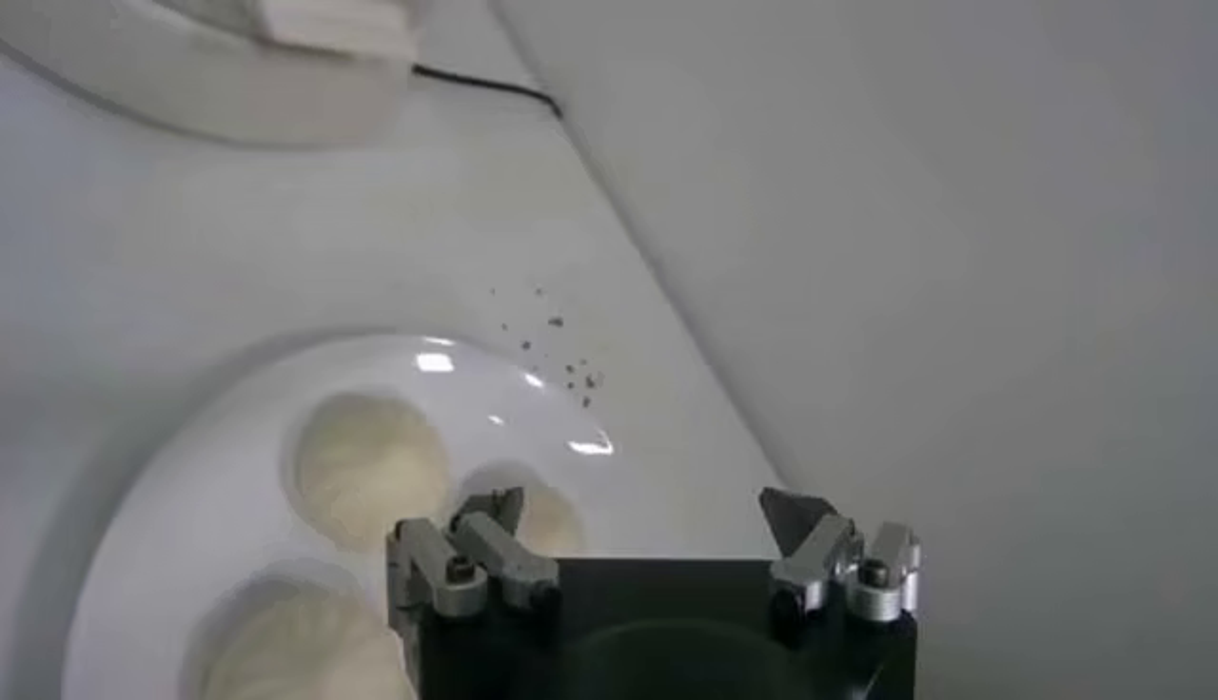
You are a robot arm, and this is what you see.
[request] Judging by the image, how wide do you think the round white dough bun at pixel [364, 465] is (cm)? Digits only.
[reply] 8.5
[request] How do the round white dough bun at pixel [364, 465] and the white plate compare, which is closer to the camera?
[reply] white plate
